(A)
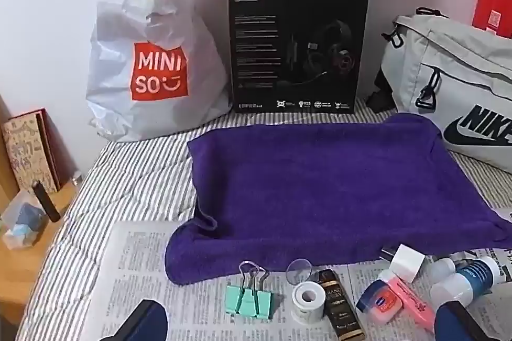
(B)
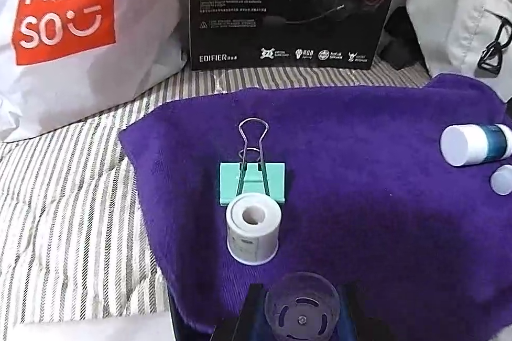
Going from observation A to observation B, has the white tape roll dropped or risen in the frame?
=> risen
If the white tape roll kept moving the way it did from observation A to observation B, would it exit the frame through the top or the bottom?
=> the top
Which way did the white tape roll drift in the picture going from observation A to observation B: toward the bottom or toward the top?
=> toward the top
